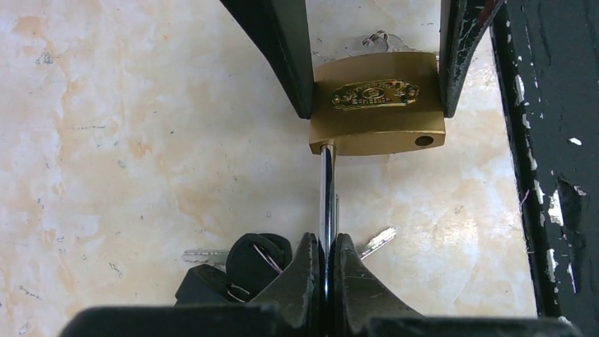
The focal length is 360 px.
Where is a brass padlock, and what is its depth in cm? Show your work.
Location: (376, 105)
Endpoints: (312, 108), (439, 99)
Size in pixels = sqrt((439 - 312)^2 + (108 - 99)^2) = 127 px
Physical size: about 5.4 cm
Depth = focal length * physical size / size in pixels = 360 * 5.4 / 127 = 15.3 cm
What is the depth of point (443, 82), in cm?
13.6
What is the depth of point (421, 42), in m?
0.195
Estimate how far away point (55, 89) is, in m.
0.219
